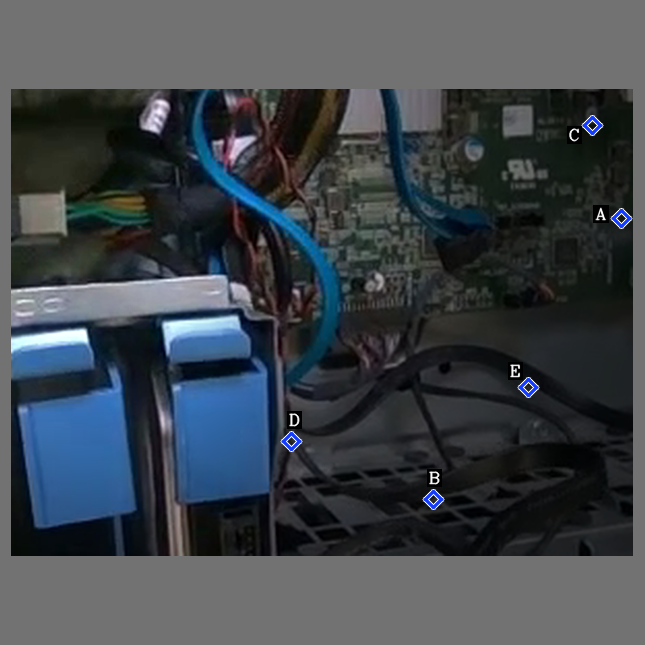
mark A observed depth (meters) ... 0.361
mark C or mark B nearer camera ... mark B
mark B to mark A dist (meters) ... 0.149
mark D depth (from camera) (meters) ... 0.319
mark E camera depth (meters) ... 0.364
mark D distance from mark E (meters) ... 0.110
